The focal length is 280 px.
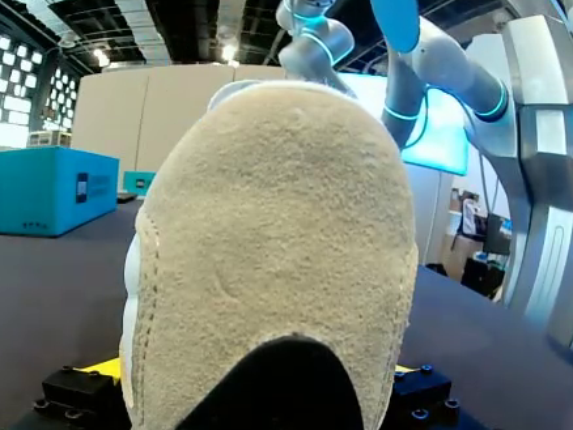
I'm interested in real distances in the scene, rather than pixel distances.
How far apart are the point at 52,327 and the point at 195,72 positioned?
2496 mm

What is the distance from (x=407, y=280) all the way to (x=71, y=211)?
1.603 feet

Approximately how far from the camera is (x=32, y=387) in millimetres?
70

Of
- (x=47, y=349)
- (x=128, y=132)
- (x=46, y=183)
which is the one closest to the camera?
(x=47, y=349)

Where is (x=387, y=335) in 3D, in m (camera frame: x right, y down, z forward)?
(0.024, 0.026, 0.055)

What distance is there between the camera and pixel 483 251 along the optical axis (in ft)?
7.521

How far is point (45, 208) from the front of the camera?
297 millimetres

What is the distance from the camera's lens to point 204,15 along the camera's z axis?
4.101 metres

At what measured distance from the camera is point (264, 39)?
16.101 ft

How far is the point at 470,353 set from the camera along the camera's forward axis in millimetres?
178

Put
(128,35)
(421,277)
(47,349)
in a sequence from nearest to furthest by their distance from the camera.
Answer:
(47,349) < (421,277) < (128,35)

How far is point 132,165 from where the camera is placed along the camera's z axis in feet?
7.072

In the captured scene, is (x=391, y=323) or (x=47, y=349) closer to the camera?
(x=391, y=323)

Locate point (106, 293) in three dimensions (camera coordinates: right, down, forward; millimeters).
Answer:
(-151, 63, 191)

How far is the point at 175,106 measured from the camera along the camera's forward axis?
2146mm

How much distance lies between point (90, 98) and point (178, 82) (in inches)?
36.58

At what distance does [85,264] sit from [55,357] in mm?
171

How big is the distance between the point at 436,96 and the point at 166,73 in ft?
7.238

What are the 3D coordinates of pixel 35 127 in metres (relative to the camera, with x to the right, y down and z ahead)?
(-4.873, -2.032, 3.657)

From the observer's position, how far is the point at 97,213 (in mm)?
492

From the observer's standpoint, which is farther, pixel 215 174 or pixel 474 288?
pixel 474 288

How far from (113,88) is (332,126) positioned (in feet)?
9.302

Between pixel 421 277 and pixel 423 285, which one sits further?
pixel 421 277
